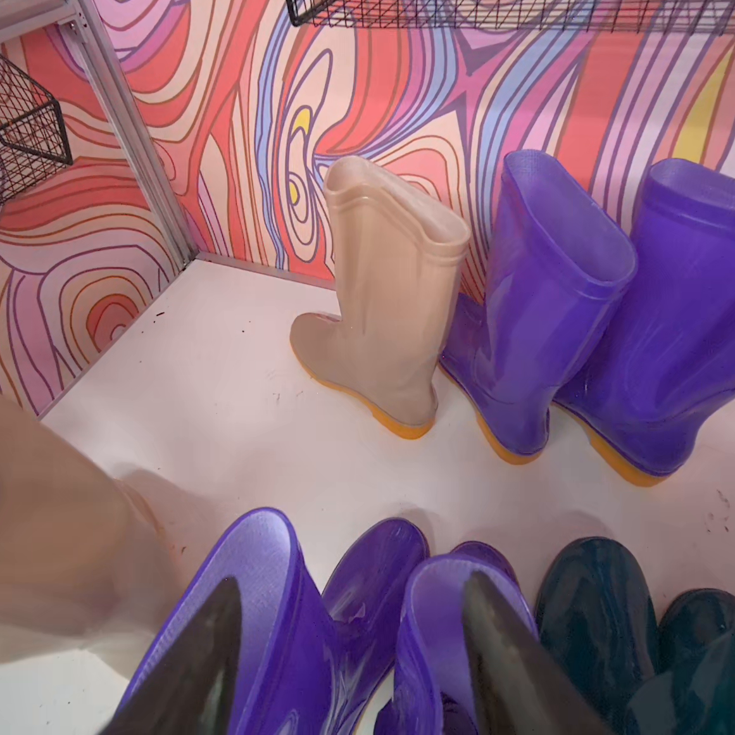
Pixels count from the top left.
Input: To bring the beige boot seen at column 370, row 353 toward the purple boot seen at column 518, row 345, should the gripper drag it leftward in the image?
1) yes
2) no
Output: 2) no
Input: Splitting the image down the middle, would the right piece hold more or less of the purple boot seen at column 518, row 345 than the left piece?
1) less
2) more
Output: 2) more
